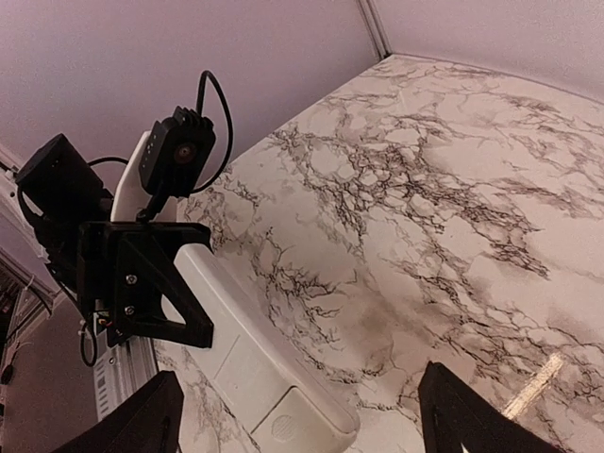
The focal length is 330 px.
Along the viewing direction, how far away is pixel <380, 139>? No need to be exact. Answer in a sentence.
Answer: From the look of it, pixel <380, 139> is 469 mm from the camera.
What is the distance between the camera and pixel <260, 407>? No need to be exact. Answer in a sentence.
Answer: In this image, the depth of pixel <260, 407> is roughly 133 mm.
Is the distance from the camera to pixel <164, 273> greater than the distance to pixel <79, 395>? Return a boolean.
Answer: False
